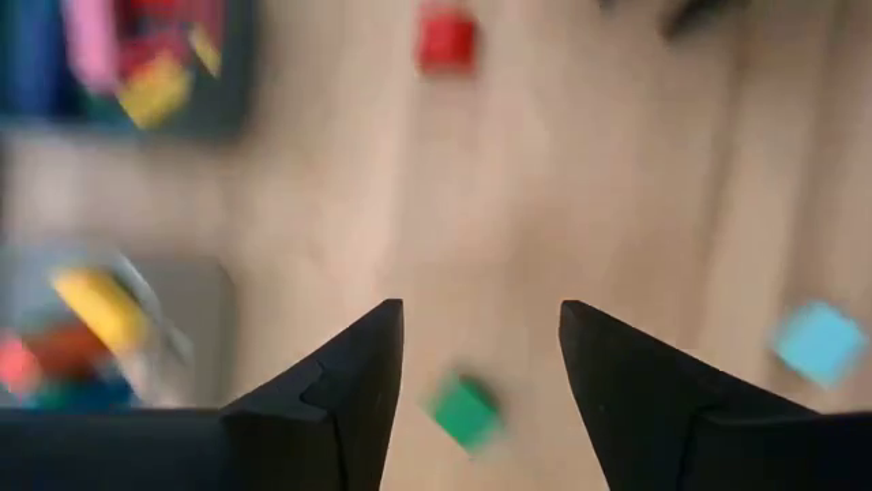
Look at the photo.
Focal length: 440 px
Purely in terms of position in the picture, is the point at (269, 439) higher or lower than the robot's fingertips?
Lower.
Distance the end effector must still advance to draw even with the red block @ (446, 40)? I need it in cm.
19.0 centimeters.
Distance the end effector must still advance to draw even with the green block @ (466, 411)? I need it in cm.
11.8 centimeters.
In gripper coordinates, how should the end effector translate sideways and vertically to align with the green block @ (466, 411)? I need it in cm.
Right by 0.6 centimeters and down by 12.4 centimeters.
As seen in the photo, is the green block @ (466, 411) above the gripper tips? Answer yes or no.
No.
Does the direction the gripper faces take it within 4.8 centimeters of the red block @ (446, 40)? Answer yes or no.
No.
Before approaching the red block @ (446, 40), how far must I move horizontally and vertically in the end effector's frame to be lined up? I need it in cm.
Left by 0.7 centimeters and up by 8.3 centimeters.
